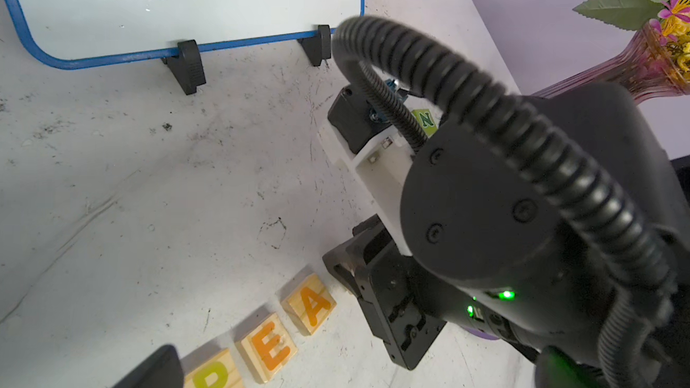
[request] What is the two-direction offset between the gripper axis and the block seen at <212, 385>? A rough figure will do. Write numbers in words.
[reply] Left eighty-nine millimetres and down one hundred thirteen millimetres.
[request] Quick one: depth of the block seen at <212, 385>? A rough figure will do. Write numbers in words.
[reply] Two hundred seven millimetres.
